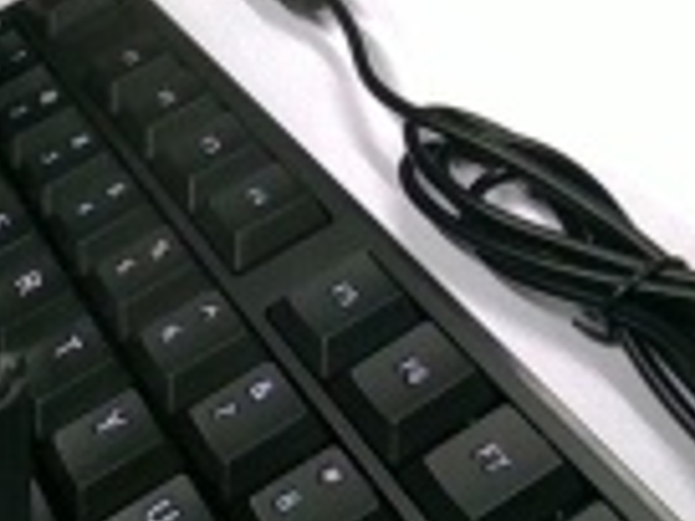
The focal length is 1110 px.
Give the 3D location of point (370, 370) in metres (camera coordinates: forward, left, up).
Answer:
(0.158, -0.003, -0.016)

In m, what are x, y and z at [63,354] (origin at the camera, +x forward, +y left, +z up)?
(0.174, 0.045, -0.015)

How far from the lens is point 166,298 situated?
179 mm

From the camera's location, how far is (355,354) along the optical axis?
164 mm

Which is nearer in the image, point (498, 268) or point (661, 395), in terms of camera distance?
point (661, 395)

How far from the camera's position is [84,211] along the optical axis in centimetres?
19.8

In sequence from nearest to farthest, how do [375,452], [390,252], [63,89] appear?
1. [375,452]
2. [390,252]
3. [63,89]

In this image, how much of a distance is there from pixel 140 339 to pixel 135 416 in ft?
0.05

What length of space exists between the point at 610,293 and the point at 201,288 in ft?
0.21

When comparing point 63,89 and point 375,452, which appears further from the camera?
point 63,89

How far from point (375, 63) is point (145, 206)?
0.08 metres

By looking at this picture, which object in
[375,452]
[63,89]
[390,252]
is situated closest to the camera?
[375,452]

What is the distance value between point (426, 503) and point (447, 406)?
1.4 centimetres

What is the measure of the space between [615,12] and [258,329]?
0.12m

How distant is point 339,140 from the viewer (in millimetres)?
231

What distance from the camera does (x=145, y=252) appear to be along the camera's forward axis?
0.609ft

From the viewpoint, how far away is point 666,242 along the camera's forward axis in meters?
0.20

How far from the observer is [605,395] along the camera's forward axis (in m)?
0.17

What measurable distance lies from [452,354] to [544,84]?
0.308 ft

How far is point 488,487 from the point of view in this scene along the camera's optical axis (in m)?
0.14

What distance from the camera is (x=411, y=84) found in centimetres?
24.1

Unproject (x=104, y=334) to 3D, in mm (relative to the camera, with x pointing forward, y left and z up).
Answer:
(182, 40, -12)

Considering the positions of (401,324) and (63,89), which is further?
(63,89)
